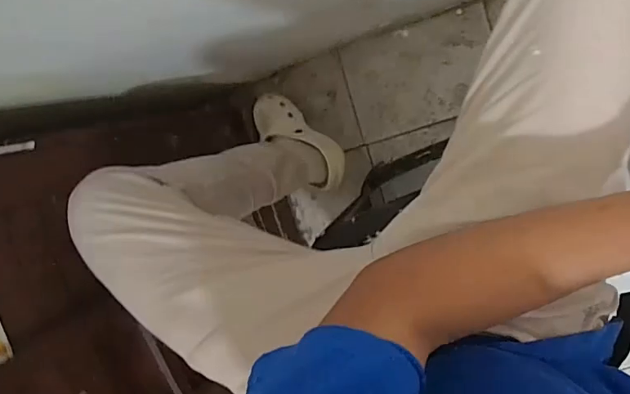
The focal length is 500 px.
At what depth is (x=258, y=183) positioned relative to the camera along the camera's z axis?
783mm

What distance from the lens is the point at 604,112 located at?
0.32 meters

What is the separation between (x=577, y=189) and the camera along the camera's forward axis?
33.5cm

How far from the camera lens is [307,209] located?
1146 millimetres

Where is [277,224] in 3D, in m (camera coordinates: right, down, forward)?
(-0.081, 0.056, 1.063)

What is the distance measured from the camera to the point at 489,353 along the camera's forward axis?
35.1cm

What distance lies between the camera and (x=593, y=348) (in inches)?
14.60

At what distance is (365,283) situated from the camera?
31.5 centimetres

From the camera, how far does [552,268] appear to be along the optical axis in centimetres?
26.0

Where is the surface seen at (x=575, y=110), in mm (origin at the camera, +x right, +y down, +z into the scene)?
(186, -64, 324)

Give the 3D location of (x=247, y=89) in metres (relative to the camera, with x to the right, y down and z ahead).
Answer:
(-0.155, -0.221, 1.064)

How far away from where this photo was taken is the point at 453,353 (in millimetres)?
348
